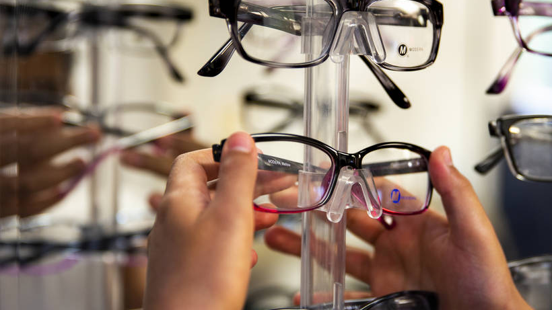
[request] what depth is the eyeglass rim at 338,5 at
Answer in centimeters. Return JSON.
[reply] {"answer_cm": 51}
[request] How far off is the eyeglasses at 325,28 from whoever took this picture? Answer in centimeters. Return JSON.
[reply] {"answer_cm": 52}
